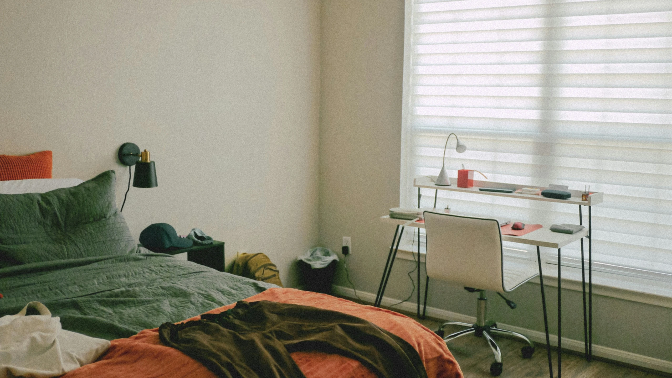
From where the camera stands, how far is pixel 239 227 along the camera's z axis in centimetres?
357

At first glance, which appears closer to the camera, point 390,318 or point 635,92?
point 390,318

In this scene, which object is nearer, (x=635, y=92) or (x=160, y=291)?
(x=160, y=291)

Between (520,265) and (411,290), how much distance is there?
91 cm

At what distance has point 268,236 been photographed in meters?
3.80

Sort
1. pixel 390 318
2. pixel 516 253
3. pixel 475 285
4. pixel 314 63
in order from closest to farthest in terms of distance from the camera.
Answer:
1. pixel 390 318
2. pixel 475 285
3. pixel 516 253
4. pixel 314 63

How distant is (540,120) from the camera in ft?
10.5

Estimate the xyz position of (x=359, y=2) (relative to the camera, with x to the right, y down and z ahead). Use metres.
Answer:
(0.17, -1.35, 3.82)

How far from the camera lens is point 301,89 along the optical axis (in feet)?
12.9

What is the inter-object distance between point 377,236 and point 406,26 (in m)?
1.51

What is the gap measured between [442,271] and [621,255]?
1.06 m

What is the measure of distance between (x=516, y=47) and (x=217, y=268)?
225 cm

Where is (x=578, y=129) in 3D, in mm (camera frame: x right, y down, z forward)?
(1406, -345, 3074)

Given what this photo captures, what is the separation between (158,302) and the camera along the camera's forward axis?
1.79 m

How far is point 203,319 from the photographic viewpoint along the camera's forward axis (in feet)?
5.36

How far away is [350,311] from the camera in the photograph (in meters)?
1.77

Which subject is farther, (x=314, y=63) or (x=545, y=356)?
(x=314, y=63)

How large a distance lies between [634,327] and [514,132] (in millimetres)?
1295

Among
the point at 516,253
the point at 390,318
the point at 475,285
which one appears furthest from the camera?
the point at 516,253

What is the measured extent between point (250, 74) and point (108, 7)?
1021 mm

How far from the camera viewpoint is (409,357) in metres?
1.57

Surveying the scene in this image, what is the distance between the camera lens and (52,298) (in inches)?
69.6

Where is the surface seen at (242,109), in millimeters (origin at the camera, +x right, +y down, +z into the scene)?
(-619, -524, 3504)
